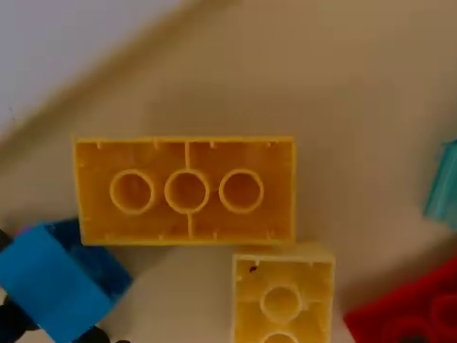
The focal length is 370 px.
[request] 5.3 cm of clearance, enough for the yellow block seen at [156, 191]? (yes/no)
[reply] yes
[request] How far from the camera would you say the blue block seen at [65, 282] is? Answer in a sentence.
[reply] The blue block seen at [65, 282] has a depth from the camera of 10.9 cm.
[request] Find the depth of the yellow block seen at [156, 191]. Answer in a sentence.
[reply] The z-distance from the camera to the yellow block seen at [156, 191] is 11.3 cm.
